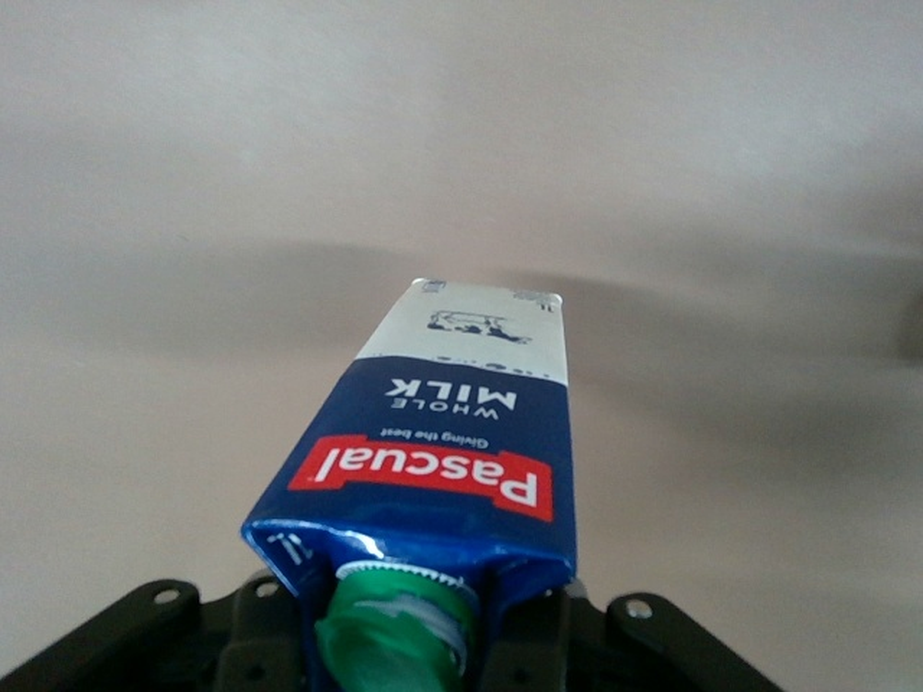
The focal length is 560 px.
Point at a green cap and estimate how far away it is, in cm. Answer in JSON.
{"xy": [392, 633], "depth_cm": 9.9}
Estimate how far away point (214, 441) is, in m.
0.497
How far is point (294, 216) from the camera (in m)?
0.426
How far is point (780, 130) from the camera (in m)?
0.393
